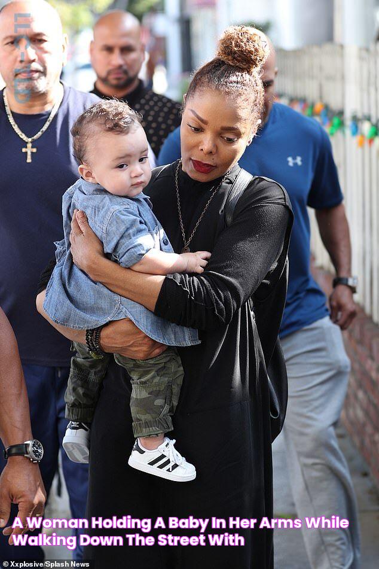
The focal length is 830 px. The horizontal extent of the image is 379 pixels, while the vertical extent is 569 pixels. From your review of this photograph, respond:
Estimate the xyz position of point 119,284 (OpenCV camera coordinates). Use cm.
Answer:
(-20, 0, 236)

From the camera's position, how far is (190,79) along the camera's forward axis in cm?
256

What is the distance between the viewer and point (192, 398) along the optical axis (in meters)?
2.42

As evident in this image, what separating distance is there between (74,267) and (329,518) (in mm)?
1903

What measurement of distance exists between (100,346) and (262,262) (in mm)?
542

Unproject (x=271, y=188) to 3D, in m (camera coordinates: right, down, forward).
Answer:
(0.24, -0.28, 2.44)

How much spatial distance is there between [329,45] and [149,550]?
177 inches

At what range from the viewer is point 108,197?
2.39 m

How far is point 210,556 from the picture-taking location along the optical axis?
2.46m

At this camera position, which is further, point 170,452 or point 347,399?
point 347,399

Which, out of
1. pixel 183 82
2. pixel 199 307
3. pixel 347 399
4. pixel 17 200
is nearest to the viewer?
pixel 199 307

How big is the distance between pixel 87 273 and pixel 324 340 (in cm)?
164

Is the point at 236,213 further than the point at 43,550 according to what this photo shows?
No

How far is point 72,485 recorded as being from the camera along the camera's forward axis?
343 centimetres

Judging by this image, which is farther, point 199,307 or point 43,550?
point 43,550

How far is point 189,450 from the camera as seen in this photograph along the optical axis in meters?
2.45

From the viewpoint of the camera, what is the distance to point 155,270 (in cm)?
233

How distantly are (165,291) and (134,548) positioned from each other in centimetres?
82

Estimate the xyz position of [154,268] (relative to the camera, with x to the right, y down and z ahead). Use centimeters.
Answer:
(-10, -5, 233)

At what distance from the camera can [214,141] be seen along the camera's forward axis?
2420 millimetres

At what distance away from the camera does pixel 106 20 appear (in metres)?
5.52

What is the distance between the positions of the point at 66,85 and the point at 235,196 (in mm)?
1448

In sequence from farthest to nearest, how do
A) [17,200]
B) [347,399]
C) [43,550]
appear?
[347,399] > [43,550] > [17,200]
